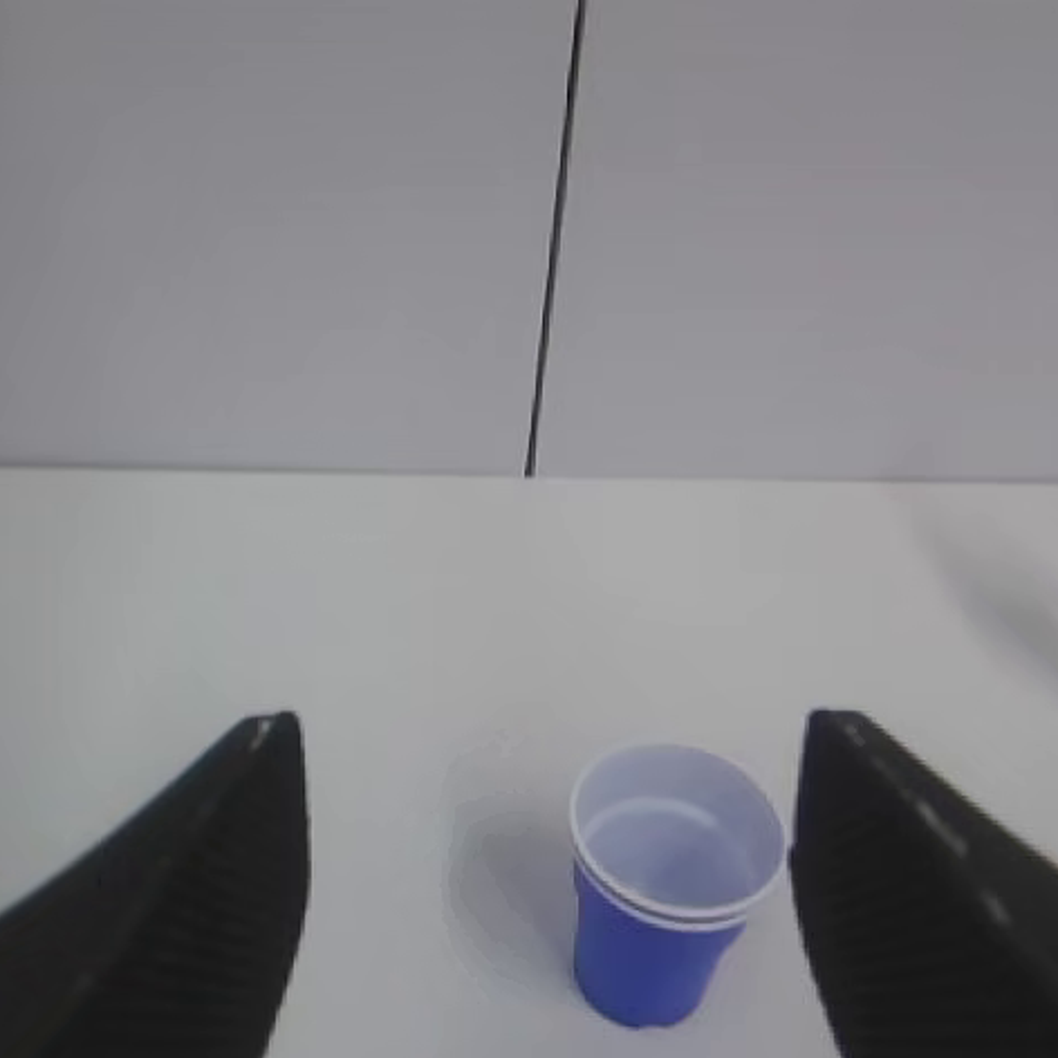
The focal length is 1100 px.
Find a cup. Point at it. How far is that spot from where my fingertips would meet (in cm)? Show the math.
Where the fingertips would meet: at (552, 791), depth ~ 12.0 cm
Cup: at (669, 915), depth ~ 33.7 cm
Ahead = object depth - fingertip depth = 33.7 - 12.0 = 21.7 cm
Right of the fingertips ~ 3.9 cm
Down from the fingertips ~ 9.4 cm
Total distance = sqrt(ahead**2 + right**2 + down**2) = sqrt(21.7**2 + 3.9**2 + 9.4**2) = 24.0 cm
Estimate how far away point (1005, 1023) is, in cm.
7.3
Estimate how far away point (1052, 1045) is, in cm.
6.6
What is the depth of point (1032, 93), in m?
0.565
